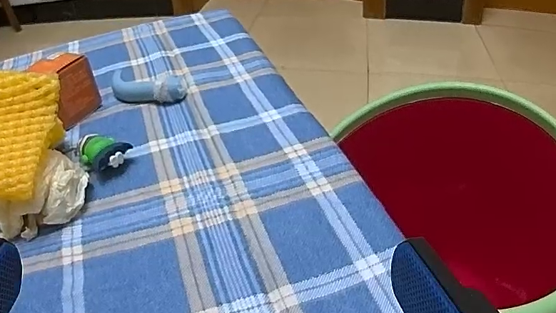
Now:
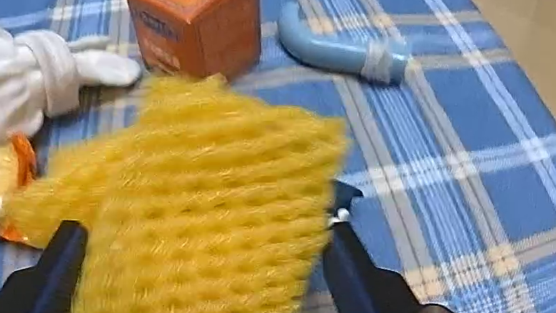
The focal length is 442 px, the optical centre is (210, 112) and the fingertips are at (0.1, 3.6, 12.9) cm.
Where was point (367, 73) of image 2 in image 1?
[157, 98]
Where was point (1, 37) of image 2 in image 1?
out of view
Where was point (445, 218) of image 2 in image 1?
[190, 157]
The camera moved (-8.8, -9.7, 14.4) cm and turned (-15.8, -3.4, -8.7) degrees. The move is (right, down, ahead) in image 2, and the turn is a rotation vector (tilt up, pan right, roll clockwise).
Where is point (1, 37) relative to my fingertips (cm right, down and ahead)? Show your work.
Match in image 1: out of view, so can't triangulate
Estimated depth ≈ 17.5 cm
Right of the camera ≈ -9.1 cm
Down from the camera ≈ -3.3 cm
From the fingertips = (right, down, depth) - fingertips = (-9.1, -3.3, 17.5) - (0.1, 3.6, 12.9) = (-9.2, -6.9, 4.6) cm
Would closing now pinch that exact spot? no
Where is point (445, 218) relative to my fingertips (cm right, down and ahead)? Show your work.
Match in image 1: (190, 157)
Lens distortion: too large to triangulate
Estimated depth ≈ 15.6 cm
Right of the camera ≈ 9.5 cm
Down from the camera ≈ 4.2 cm
From the fingertips = (right, down, depth) - fingertips = (9.5, 4.2, 15.6) - (0.1, 3.6, 12.9) = (9.4, 0.6, 2.7) cm
Would closing now pinch that exact spot? no
